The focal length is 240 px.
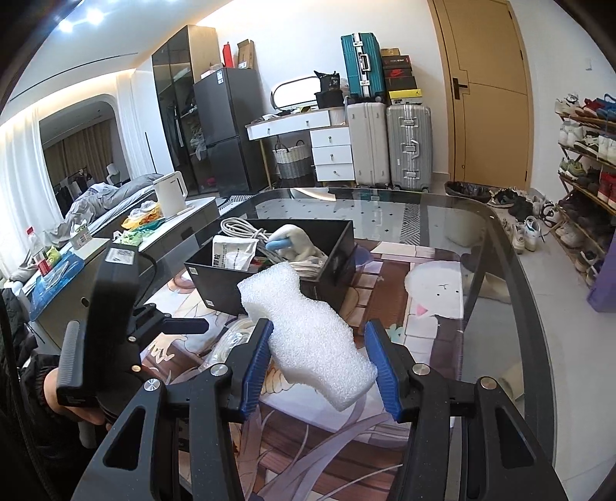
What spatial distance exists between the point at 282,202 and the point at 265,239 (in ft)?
1.183

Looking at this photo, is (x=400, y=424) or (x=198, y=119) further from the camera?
(x=198, y=119)

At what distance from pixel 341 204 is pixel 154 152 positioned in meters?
3.414

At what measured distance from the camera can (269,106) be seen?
2.101m

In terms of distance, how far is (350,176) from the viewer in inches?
75.42

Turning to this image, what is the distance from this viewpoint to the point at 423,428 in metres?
0.050

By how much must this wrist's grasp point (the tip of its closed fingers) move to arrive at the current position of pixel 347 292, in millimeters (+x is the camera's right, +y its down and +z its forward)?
(32, -6, 151)

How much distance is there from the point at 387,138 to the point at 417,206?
4.736 feet

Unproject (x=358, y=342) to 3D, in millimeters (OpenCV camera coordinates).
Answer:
(38, 74, 223)

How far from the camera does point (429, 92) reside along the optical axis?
5.066 ft

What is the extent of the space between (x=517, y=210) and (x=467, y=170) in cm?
81.1

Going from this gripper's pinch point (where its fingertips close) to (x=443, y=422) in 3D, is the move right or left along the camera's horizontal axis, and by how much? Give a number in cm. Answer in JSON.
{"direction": "right", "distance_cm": 3.5}

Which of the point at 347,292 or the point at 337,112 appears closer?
the point at 347,292

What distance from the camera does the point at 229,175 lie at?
228.3cm

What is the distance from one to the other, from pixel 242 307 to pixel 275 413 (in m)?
0.125

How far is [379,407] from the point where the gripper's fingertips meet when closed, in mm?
97

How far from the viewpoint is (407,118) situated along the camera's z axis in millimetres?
1405

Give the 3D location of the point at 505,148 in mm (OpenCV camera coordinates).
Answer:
(1789, -1138, 1525)

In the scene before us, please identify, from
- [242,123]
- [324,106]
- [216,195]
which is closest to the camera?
[324,106]

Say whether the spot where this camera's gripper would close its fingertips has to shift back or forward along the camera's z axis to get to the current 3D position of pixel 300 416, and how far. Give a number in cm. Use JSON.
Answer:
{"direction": "forward", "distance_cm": 3.7}

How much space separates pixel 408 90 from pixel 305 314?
6.492 ft

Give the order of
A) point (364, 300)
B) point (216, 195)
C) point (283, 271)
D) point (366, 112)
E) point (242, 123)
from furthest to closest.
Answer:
1. point (216, 195)
2. point (242, 123)
3. point (366, 112)
4. point (364, 300)
5. point (283, 271)

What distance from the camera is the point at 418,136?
1458 millimetres

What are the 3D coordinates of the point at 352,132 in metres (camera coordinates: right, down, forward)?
(0.265, -1.065, 1.645)

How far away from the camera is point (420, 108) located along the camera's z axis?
1326 mm

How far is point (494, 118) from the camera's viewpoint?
4.610 ft
